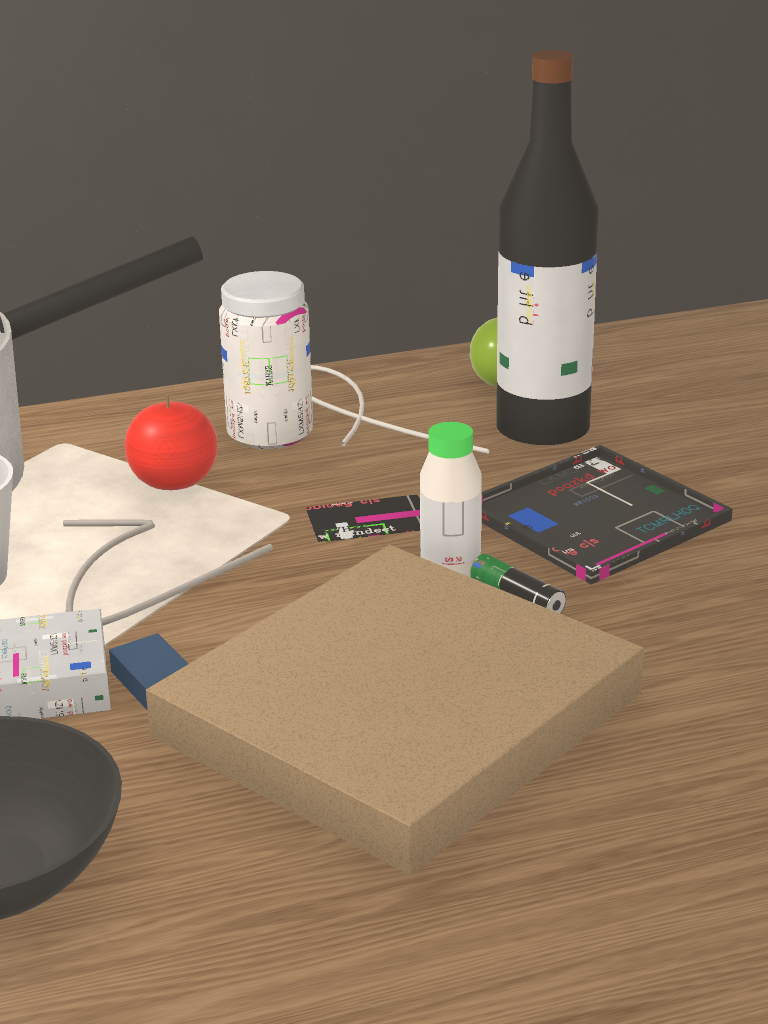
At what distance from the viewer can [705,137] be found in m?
1.942

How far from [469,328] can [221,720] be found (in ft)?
3.207

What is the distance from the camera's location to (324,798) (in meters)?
1.009

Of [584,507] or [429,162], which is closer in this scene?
[584,507]

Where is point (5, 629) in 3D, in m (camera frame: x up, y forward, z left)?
(-0.075, 1.156, 0.241)

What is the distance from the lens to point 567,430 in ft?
4.725

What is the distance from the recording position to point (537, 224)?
1356 mm

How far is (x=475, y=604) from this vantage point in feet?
3.819

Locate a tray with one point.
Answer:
(599, 513)

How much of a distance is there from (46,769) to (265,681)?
142 mm

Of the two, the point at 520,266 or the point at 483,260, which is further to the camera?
the point at 483,260

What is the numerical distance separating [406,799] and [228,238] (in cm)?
96.1

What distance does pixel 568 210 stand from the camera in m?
1.354

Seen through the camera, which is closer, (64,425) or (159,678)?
(159,678)

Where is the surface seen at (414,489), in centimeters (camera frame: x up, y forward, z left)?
(1.7, 138.0, -2.3)

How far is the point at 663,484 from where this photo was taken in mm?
1369

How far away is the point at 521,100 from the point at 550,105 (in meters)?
0.538

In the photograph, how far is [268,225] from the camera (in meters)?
1.835
